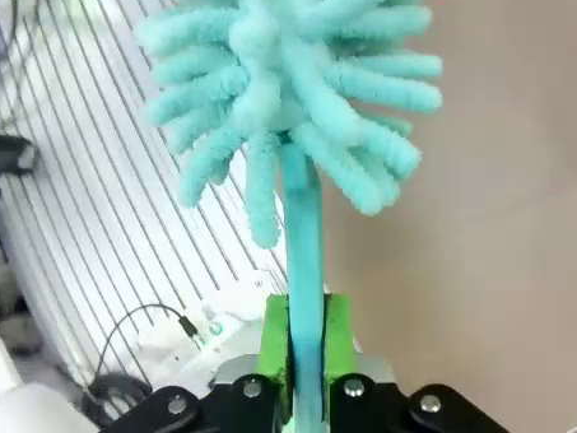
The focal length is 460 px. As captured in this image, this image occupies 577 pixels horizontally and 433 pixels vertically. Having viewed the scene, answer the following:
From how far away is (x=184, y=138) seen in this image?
11.5 centimetres

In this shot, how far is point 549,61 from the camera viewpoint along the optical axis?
35.5 centimetres

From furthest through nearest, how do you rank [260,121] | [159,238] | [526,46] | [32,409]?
[159,238]
[526,46]
[32,409]
[260,121]

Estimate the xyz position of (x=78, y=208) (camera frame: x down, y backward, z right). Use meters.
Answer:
(-0.010, -0.650, -0.318)

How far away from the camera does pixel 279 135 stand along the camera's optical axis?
103mm

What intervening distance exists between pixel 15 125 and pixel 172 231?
0.355 m

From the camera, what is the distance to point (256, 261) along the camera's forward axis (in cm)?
58.0

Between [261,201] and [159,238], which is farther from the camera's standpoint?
[159,238]

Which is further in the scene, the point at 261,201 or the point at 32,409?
the point at 32,409

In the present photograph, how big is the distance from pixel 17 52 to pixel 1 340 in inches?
19.00

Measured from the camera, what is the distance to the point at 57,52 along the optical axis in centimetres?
65.4

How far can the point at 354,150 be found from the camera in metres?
0.103

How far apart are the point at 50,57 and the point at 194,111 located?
27.51 inches

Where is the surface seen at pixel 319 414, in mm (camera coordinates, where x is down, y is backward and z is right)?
(61, -132, 9)

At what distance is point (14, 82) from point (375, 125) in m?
0.787

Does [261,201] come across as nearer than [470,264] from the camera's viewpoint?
Yes

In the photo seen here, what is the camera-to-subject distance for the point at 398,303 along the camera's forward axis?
1.327ft

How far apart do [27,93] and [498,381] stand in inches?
30.81

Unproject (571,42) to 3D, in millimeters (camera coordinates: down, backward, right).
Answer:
(-158, -348, 260)

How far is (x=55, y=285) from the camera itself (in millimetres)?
669

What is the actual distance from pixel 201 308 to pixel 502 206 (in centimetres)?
39.7

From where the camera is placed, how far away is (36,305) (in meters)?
0.682

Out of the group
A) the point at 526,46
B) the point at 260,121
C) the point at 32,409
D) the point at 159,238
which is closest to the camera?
the point at 260,121
